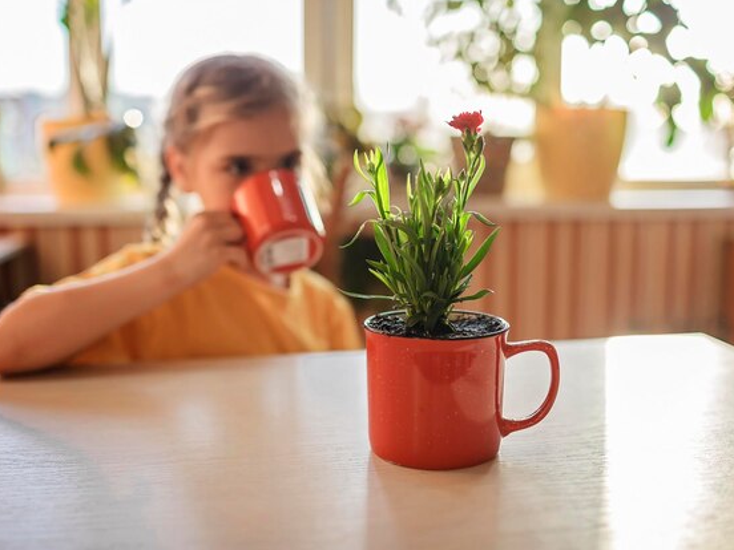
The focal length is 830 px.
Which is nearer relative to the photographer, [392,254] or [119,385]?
[392,254]

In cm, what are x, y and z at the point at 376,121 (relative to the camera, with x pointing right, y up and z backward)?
(3, 40, -216)

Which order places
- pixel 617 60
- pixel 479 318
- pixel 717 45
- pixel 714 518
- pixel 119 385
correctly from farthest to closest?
pixel 717 45, pixel 617 60, pixel 119 385, pixel 479 318, pixel 714 518

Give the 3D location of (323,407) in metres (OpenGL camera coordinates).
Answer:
(-0.04, -0.12, -0.75)

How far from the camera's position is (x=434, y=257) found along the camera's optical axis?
58 centimetres

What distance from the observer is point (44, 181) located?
2094 mm

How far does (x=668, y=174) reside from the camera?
2386 millimetres

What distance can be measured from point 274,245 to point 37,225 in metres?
1.06

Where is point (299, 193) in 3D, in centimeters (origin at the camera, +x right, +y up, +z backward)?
(-7, 9, -93)

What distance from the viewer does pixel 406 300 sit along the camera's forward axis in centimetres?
60

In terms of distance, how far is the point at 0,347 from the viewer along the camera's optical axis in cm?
84

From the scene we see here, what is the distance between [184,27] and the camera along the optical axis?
2069 mm

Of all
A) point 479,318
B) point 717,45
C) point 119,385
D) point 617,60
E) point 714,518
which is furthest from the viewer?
point 717,45

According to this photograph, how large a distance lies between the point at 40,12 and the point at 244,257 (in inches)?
55.7

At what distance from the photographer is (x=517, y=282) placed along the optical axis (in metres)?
2.00

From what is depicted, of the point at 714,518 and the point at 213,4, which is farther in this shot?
the point at 213,4

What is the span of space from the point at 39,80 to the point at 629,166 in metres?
1.60

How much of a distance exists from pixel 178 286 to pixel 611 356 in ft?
1.61

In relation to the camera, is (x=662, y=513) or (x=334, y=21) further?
(x=334, y=21)

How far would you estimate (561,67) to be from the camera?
86.8 inches

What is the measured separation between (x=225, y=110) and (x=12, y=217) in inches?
34.1

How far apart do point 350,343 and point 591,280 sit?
3.25ft

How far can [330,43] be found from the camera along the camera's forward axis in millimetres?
2111
